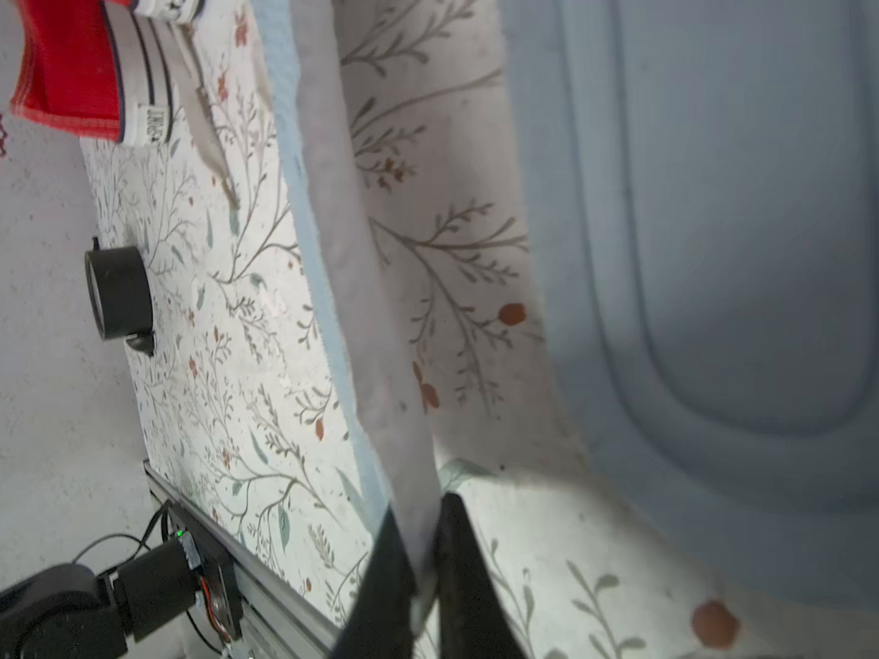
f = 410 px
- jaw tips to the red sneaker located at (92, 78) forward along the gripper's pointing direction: 20.9 cm
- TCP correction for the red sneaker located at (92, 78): 20.5 cm left / 8.2 cm up
